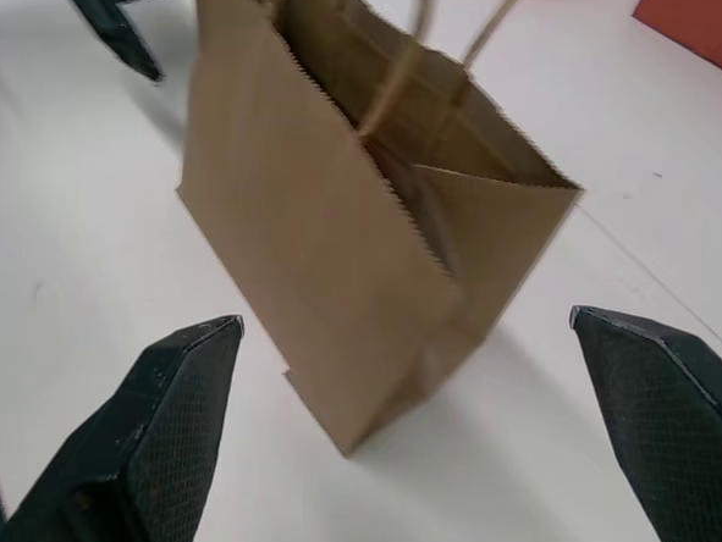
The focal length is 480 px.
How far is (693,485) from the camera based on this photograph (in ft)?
0.212

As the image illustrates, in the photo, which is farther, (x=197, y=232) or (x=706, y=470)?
(x=197, y=232)

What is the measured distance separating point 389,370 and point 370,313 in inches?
0.83

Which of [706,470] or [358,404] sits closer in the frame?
[706,470]

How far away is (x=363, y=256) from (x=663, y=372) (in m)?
0.102

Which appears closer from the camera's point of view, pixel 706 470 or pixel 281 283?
pixel 706 470

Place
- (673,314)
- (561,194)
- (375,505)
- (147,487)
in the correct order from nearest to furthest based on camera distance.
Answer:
(147,487), (561,194), (375,505), (673,314)

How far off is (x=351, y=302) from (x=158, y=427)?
11.3 centimetres

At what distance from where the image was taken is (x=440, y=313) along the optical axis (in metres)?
0.140

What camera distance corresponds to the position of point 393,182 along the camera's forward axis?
0.165 m

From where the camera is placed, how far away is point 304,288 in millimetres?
199

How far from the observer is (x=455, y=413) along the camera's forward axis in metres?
0.232

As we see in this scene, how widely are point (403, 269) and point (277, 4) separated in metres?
0.113

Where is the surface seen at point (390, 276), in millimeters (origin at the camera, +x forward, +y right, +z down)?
(153, 9, 2)

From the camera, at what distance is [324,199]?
17.0cm

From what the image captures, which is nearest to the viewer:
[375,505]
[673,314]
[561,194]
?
[561,194]

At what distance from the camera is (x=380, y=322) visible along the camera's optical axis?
0.164 metres

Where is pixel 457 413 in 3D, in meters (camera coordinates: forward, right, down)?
(0.232, 0.047, 0.069)

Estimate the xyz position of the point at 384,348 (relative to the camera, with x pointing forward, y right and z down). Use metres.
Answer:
(0.167, 0.008, 0.027)

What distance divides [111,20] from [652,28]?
546 mm

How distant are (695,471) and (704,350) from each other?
0.062 feet

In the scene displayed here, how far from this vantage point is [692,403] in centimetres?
6.5

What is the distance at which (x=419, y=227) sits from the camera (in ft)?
0.536
